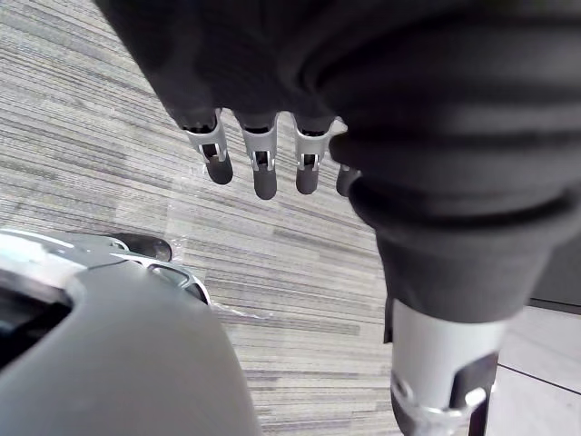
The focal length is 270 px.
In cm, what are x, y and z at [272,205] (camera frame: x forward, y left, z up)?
(63.6, 5.7, 5.1)

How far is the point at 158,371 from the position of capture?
0.103 metres

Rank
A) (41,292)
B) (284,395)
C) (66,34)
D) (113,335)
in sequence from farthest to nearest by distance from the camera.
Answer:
(284,395), (66,34), (41,292), (113,335)

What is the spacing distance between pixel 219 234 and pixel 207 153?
46.3 centimetres

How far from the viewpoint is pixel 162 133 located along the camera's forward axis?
1.723 ft

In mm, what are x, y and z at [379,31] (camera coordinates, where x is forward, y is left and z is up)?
(38, -11, 27)

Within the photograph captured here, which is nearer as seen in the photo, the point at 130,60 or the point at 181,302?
the point at 181,302

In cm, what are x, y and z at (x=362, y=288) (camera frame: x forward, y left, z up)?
(76.1, -18.2, -16.9)

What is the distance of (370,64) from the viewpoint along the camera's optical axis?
0.133ft

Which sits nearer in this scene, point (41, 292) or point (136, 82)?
point (41, 292)

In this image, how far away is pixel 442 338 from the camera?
66mm

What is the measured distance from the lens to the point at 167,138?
529 mm

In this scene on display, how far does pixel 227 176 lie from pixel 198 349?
103mm

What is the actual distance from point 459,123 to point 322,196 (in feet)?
2.151

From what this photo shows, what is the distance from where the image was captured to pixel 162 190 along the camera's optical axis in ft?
1.758

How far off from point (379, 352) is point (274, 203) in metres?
0.535

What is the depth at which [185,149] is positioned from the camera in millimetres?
548

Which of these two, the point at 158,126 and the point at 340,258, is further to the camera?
the point at 340,258

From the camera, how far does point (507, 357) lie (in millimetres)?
900

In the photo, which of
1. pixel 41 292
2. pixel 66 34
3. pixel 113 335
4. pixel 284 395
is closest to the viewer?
pixel 113 335

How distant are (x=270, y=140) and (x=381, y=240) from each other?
95 millimetres

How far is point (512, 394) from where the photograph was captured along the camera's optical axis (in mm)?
870

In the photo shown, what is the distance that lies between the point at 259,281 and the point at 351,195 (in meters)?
0.591
